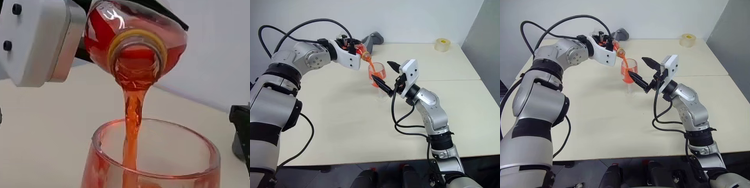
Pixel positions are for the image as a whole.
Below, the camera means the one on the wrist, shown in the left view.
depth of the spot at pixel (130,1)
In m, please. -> roughly 0.205 meters
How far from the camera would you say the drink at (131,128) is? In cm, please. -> roughly 19.9 centimeters
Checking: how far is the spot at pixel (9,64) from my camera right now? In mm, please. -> roughly 171 millimeters
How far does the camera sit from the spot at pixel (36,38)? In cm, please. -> roughly 16.1 centimeters
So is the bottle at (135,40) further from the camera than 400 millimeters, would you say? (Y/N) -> N
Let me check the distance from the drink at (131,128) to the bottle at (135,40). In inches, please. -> roughly 2.0 inches
